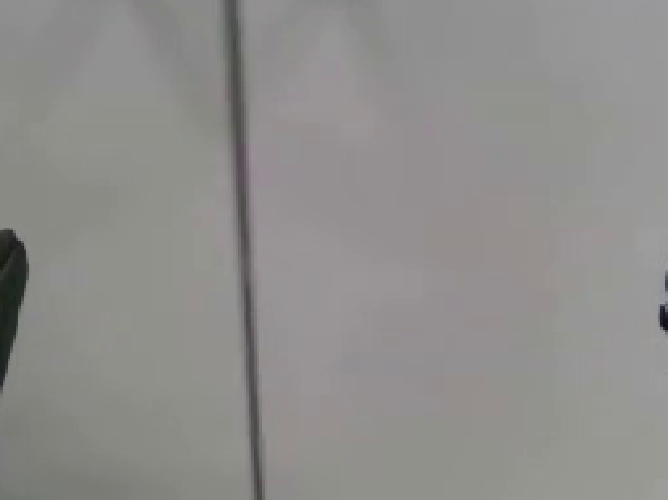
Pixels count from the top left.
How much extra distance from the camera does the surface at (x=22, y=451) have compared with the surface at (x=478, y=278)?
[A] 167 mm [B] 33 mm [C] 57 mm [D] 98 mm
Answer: [D] 98 mm
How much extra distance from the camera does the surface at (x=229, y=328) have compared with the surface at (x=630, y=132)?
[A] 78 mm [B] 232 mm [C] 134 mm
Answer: [A] 78 mm
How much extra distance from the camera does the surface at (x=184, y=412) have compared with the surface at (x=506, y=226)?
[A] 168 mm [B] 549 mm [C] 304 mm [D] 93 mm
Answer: [D] 93 mm
